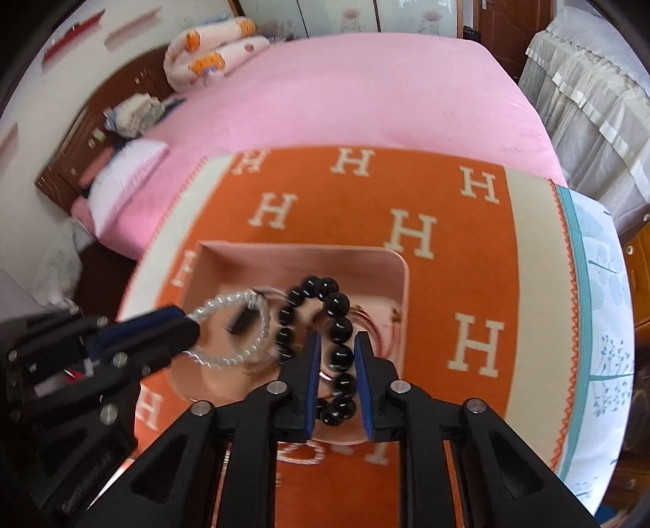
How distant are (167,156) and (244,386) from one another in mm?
881

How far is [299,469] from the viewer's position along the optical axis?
152mm

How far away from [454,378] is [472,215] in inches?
5.99

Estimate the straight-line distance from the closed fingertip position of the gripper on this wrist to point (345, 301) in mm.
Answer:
25

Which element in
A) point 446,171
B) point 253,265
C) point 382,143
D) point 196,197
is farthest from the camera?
point 382,143

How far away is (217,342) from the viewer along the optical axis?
0.205 metres

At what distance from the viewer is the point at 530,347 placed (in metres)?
0.154

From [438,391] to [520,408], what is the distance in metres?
0.077

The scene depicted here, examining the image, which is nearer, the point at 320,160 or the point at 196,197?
the point at 320,160

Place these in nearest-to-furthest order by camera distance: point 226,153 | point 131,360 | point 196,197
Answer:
1. point 131,360
2. point 196,197
3. point 226,153

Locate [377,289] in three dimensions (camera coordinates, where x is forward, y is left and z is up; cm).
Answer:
(19.5, -3.3, -0.8)

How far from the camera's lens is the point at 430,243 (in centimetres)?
20.8

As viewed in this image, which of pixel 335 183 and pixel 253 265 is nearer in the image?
pixel 253 265

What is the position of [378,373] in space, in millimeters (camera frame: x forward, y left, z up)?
(88, -16, -35)

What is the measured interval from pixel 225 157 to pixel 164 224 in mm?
140

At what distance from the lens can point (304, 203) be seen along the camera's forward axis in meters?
0.253

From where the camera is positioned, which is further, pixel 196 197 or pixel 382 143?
pixel 382 143

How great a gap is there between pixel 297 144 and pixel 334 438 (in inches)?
21.91

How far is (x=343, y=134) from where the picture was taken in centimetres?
48.9

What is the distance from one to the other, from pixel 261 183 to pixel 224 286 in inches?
5.41

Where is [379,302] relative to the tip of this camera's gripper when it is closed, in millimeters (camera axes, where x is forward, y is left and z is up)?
(63, -33, 19)

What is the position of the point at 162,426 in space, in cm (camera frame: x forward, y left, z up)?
(18.0, 18.3, -15.4)

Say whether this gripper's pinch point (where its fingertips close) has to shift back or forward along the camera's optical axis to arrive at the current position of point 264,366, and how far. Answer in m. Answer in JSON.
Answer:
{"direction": "forward", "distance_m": 0.052}

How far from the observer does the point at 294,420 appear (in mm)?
69

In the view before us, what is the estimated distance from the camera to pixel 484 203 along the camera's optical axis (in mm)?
214

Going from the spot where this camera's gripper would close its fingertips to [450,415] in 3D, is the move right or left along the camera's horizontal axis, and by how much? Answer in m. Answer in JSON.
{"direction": "right", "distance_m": 0.037}

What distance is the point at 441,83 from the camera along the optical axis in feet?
1.803
